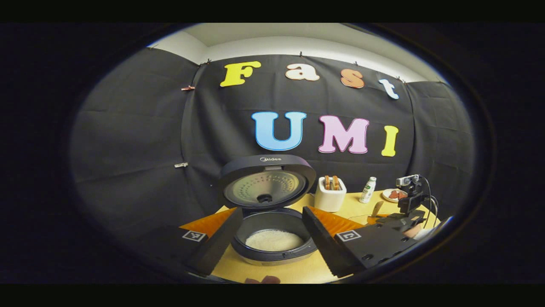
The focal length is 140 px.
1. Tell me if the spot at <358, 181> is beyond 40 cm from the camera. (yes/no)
yes
